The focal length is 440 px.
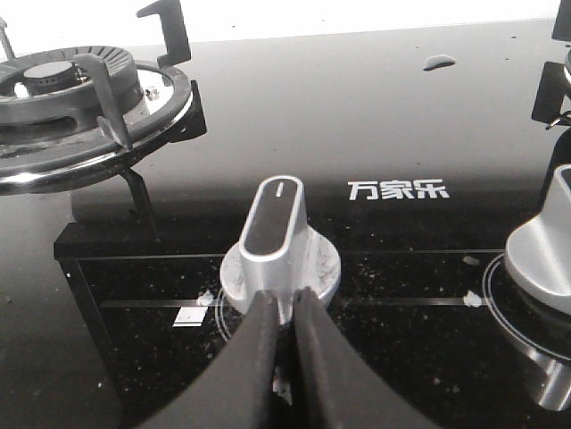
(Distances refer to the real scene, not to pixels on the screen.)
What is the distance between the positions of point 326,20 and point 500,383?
0.475 meters

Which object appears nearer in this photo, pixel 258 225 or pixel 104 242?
pixel 258 225

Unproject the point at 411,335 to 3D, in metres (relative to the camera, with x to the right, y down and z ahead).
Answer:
(0.043, 0.048, 0.153)

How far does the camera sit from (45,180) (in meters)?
0.258

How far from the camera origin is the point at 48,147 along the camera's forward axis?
27.7 cm

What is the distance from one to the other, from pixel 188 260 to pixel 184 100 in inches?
6.62

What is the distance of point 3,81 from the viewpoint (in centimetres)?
30.5

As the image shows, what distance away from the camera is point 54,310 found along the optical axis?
178 mm

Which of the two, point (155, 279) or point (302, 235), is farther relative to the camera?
point (155, 279)

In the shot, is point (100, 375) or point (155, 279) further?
point (155, 279)

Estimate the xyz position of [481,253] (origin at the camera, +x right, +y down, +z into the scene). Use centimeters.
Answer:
(8.0, 2.3, 18.2)

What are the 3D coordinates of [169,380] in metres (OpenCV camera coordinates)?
(-0.039, 0.061, 0.147)

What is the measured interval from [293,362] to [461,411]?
0.219 ft

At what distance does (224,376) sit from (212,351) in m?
0.091

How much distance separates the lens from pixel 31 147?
27.7cm

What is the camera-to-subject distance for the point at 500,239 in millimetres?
187

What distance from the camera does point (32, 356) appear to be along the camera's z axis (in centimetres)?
16.0

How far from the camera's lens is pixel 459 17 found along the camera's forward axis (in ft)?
1.653

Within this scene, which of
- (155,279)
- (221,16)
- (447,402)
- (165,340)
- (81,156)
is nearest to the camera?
(447,402)

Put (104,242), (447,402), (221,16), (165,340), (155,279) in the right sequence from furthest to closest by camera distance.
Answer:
(221,16) > (104,242) > (155,279) > (165,340) > (447,402)

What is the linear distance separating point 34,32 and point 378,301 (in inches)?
22.28

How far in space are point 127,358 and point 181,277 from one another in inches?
1.57

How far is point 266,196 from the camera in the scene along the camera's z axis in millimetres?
154
